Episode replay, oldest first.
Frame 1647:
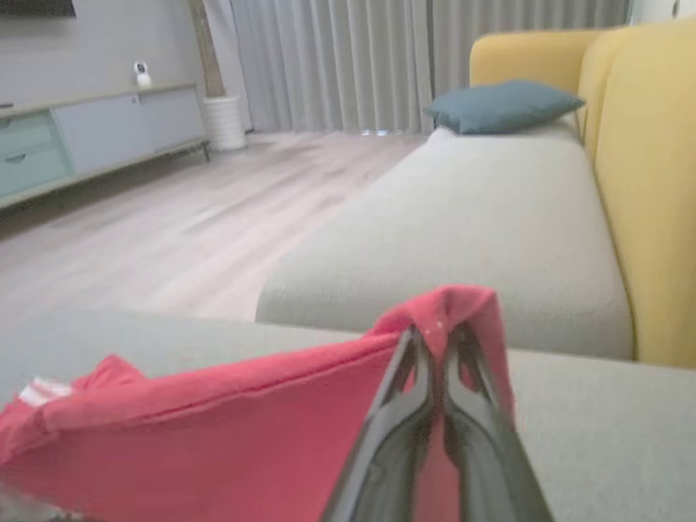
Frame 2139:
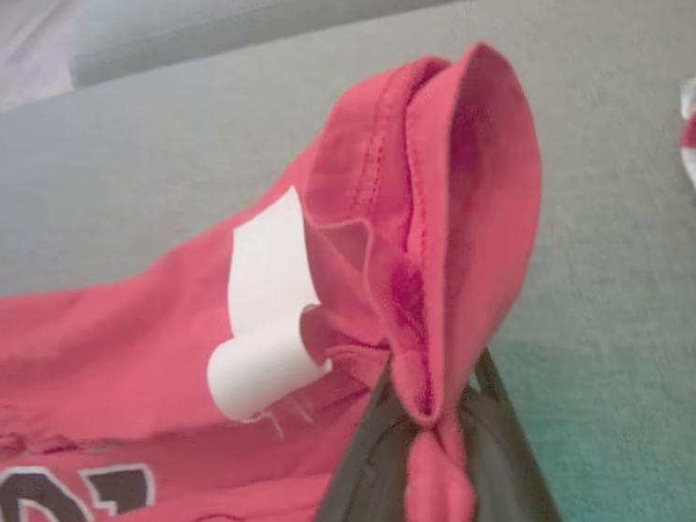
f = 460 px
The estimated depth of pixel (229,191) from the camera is 25 cm.
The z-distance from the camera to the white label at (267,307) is 12 cm.
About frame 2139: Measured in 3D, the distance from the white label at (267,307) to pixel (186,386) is 6 cm.
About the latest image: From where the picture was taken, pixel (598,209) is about 17 cm away.
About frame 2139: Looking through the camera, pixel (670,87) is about 20 cm away.
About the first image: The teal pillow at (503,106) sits 156 cm from the camera.
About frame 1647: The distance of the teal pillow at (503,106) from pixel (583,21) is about 208 cm.
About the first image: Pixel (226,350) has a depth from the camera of 50 cm.
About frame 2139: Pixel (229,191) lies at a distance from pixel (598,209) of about 18 cm.
